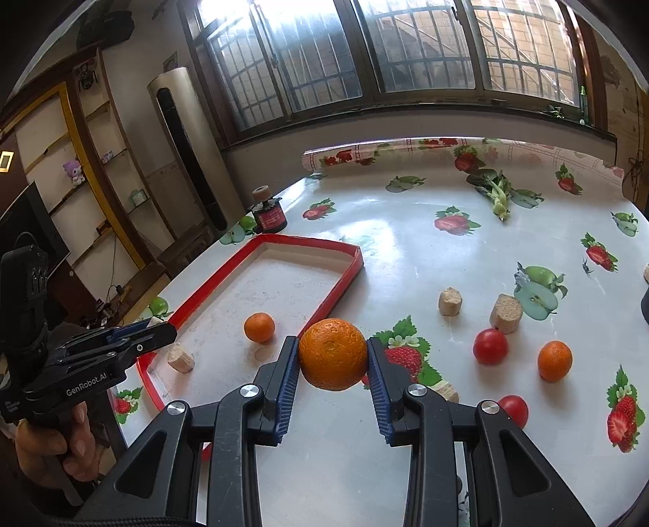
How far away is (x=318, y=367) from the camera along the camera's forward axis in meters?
0.102

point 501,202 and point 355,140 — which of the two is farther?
point 355,140

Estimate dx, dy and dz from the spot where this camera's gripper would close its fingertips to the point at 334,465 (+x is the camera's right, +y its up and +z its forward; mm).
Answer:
(2, -112, 29)

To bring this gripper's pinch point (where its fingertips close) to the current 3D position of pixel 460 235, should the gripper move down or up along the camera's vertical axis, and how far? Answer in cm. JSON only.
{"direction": "up", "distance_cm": 10.1}

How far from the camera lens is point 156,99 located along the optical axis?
1152mm

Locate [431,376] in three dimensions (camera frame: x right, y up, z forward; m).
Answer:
(0.089, -0.086, 0.197)

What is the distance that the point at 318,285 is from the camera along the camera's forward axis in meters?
0.323

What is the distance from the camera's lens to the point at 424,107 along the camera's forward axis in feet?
3.203

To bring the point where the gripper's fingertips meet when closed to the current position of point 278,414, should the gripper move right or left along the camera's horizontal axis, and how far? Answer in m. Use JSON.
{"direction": "left", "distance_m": 0.018}

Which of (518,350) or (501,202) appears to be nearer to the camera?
(518,350)

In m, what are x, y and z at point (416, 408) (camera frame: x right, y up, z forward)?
(0.028, -0.043, 0.071)

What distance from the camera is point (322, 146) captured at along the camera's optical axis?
145.1 centimetres

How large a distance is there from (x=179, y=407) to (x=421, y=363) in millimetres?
199

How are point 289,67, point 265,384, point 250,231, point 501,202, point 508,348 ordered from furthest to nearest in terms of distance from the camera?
1. point 289,67
2. point 250,231
3. point 501,202
4. point 508,348
5. point 265,384

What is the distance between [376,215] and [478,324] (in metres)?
0.271

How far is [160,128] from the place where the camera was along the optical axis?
141.9cm

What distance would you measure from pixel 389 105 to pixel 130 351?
4.652 feet

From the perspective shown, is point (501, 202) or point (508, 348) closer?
point (508, 348)

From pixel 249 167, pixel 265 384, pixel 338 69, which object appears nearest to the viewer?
pixel 265 384

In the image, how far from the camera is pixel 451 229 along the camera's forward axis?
0.341m

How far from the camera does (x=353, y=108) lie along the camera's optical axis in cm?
124.4

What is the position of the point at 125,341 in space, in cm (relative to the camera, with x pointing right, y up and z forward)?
(-14.8, -4.5, 12.9)

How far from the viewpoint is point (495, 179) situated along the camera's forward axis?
0.375 m

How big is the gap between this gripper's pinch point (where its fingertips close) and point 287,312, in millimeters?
178

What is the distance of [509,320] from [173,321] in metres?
0.413

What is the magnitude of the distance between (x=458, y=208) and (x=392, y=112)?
1.047 meters

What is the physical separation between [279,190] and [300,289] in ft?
5.858
